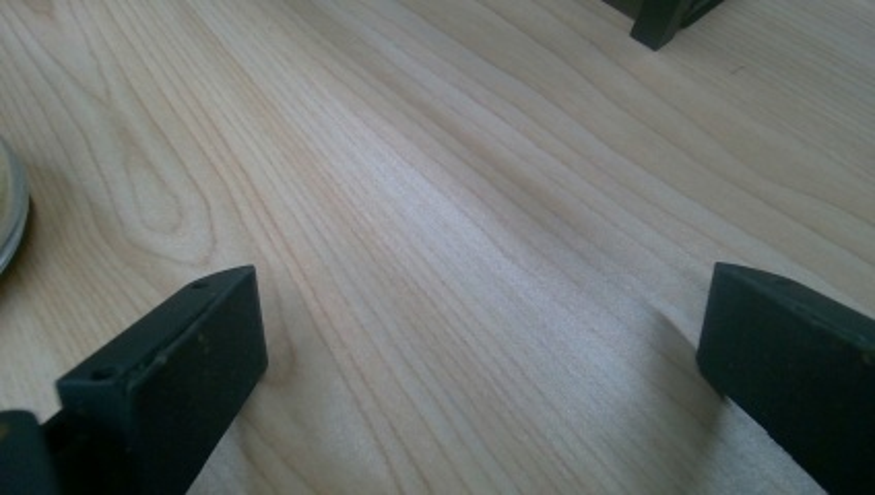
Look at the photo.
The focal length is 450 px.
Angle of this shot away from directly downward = 28°
